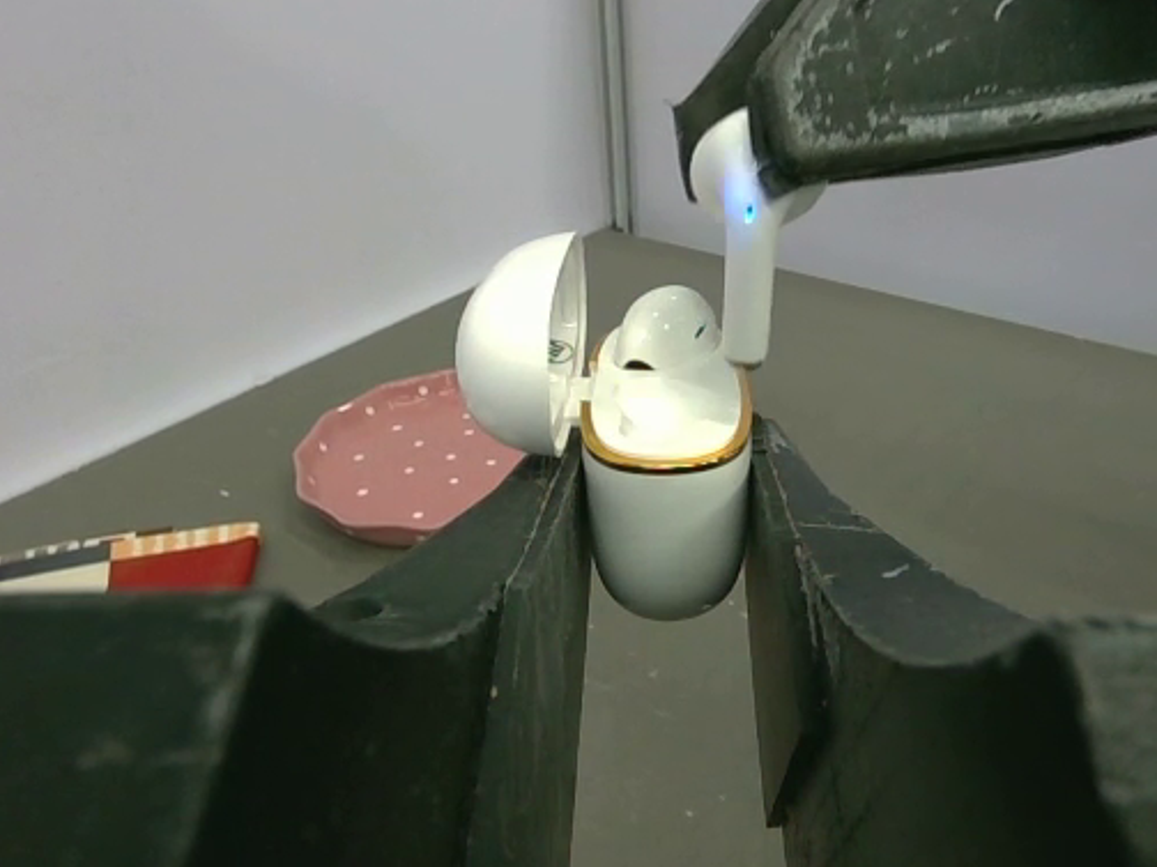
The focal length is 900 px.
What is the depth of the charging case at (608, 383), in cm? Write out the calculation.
Actual span ≈ 5.1 cm
Opposite edges: (509, 255), (742, 555)
Apparent span = √((742 - 509)² + (555 - 255)²) = 380 px
Depth = focal length × actual span / apparent span = 900 × 5.1 / 380 = 12.1 cm
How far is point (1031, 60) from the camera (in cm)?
11.1
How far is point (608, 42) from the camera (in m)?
1.013
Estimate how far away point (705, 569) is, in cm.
11.5
